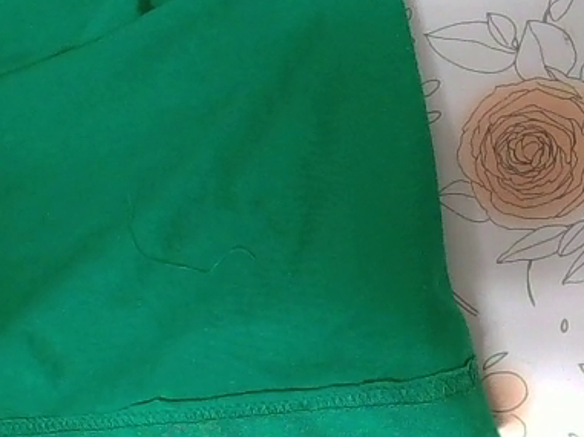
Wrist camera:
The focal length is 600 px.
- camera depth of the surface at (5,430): 20.8 cm.
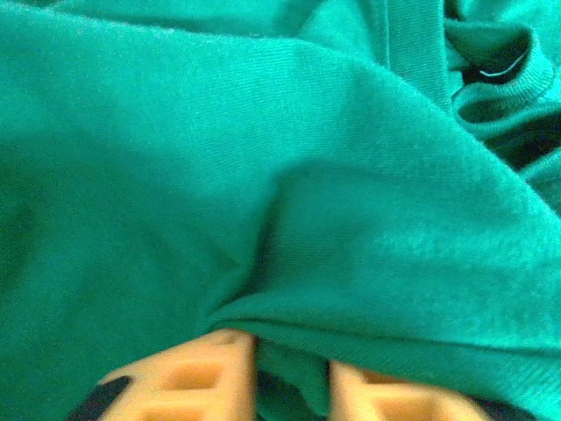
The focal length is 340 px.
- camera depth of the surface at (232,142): 8.4 cm.
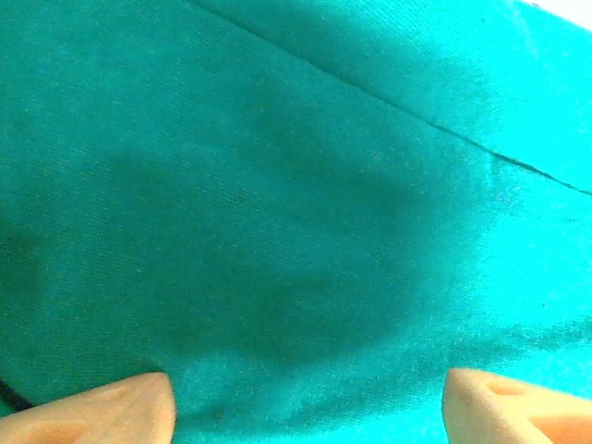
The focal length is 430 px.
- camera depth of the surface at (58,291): 8.6 cm.
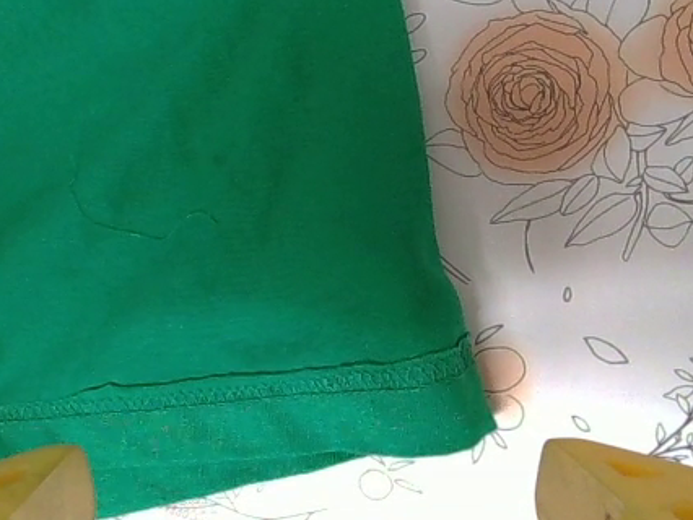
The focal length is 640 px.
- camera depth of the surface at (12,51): 17.8 cm.
